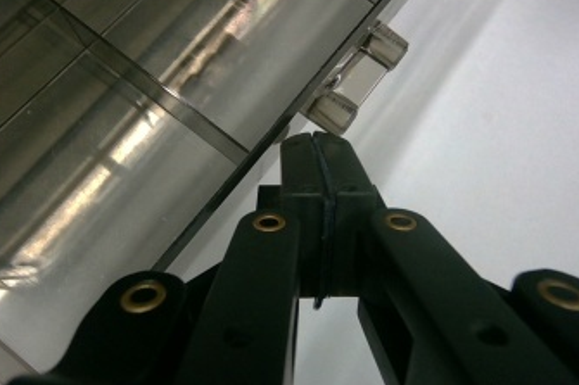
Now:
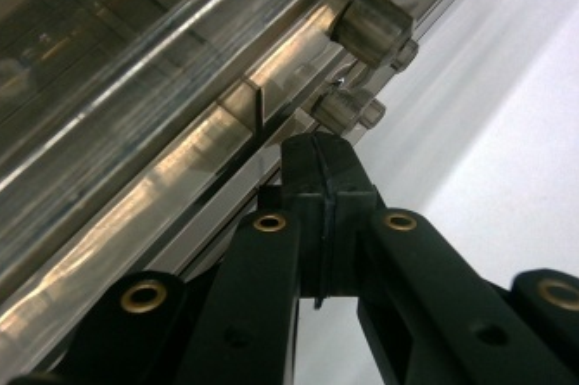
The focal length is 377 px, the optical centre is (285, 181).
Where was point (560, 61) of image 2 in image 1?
out of view
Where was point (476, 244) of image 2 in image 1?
[366, 142]
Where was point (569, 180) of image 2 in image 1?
[454, 79]
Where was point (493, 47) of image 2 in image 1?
out of view
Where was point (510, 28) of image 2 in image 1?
out of view
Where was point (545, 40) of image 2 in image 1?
out of view
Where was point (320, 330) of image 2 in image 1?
[217, 230]
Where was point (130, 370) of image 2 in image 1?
on the gripper
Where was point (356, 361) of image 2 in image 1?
hidden
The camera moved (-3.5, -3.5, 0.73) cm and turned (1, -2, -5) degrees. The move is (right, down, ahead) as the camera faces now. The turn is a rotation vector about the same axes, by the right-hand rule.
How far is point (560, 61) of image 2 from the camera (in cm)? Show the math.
Match in image 1: out of view, so can't triangulate
Depth by eye ≈ 17.0 cm
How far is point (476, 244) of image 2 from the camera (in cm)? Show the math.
Match in image 1: (366, 142)
Lens distortion: small
Without the rotation = (366, 142) rotated by (-1, 2, 5) degrees = (383, 156)
Disparity in x = 383 - 476 = -93 px
Pixels from centre = 383 - 285 = 98 px
Depth = (focal length · move right - pixels from centre · move ahead) / disparity = (377 · (-3.5) - 98 · 0.73) / (-93) = (-1319.5 - 71.54) / (-93) = -1391.04 / (-93) = 15.0 cm
